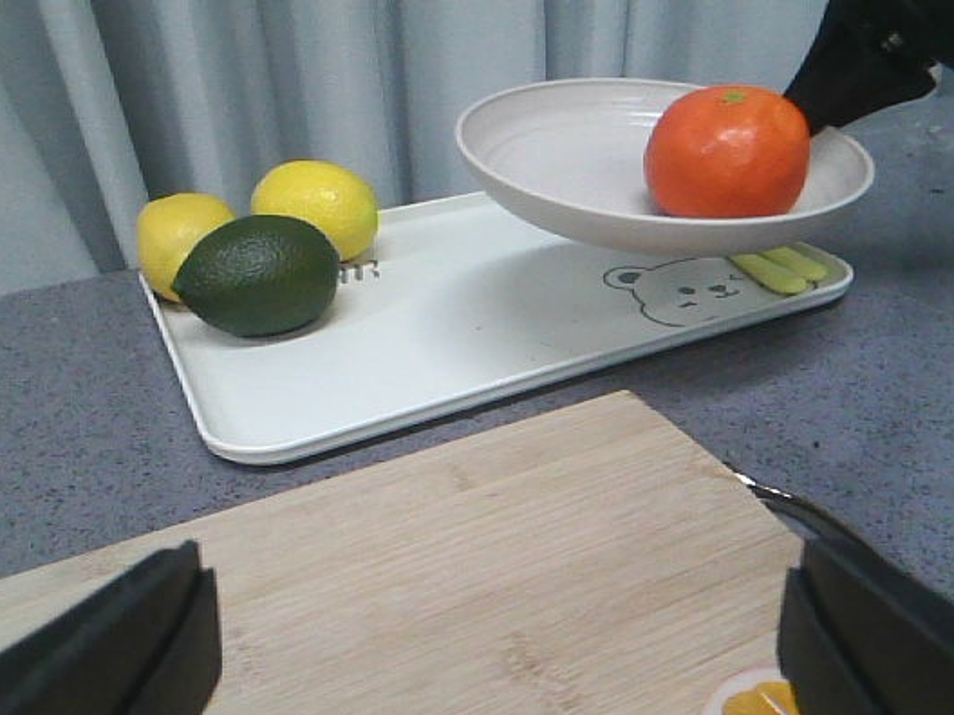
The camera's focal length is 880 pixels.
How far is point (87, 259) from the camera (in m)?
0.590
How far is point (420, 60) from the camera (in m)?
0.663
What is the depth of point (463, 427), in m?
0.413
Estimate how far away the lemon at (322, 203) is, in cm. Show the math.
Physical size ≈ 7.6 cm
Edge pixels: (268, 174), (376, 232)
Apparent size = √((376 - 268)² + (232 - 174)²) = 123 px
Distance from the camera = focal length · physical size / apparent size = 880 · 7.6 / 123 = 54.4 cm
